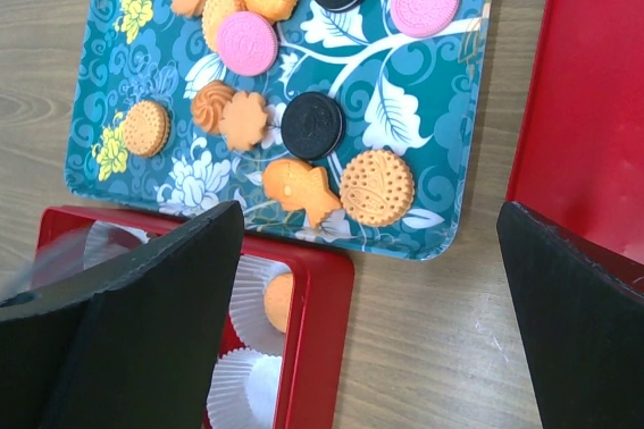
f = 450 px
**To shift a zoomed-in viewing window from the round orange cookie seen at (277,296) over to the round tan cookie seen at (147,126), would the window move left or right?**
Left.

**If this photo were printed on clear film and viewed from the front, would the round tan cookie seen at (147,126) be on the right or left of the round orange cookie seen at (277,296)?**
Left.

**If the photo were rotated 90 degrees clockwise, which would be further left: the round orange cookie seen at (277,296) or the round tan cookie seen at (147,126)?**
The round orange cookie.

**If this photo were flipped upside down, would the round orange cookie seen at (277,296) appear above the round tan cookie seen at (147,126)?**
Yes.

